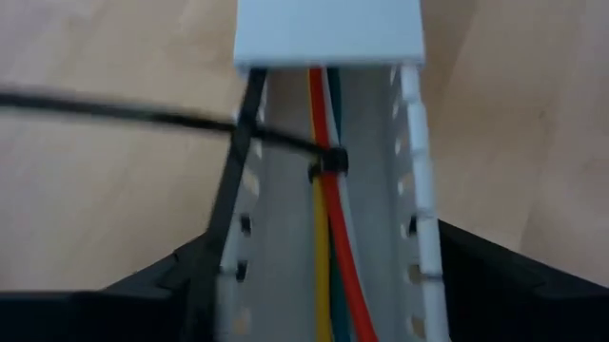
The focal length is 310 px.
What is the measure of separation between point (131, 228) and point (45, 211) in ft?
0.121

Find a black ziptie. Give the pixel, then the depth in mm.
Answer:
(327, 162), 106 mm

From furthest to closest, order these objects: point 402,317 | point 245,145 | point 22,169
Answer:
point 22,169 > point 402,317 > point 245,145

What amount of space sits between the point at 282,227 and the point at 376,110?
61 millimetres

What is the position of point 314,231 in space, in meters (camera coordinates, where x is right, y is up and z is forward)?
(0.003, -0.021, 0.115)

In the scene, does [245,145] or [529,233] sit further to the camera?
[529,233]

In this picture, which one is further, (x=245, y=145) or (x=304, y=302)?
(x=304, y=302)

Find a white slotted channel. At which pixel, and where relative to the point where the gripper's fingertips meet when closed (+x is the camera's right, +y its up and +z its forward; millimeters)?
(418, 209), offset (19, 10, -28)

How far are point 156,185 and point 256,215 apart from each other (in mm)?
43

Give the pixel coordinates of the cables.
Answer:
[332,237]

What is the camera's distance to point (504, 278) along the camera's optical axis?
6.5 centimetres

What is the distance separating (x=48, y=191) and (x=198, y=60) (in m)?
0.082

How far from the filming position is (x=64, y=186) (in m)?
0.124

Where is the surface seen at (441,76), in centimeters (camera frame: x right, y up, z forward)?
(5.6, 4.1, 12.8)

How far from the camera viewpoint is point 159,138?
128mm

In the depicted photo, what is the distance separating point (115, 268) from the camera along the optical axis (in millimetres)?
116

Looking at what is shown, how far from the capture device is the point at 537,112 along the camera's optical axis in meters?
0.121

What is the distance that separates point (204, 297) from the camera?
0.070 m

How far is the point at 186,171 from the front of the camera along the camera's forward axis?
4.91 inches

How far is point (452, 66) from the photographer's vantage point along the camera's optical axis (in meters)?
0.129
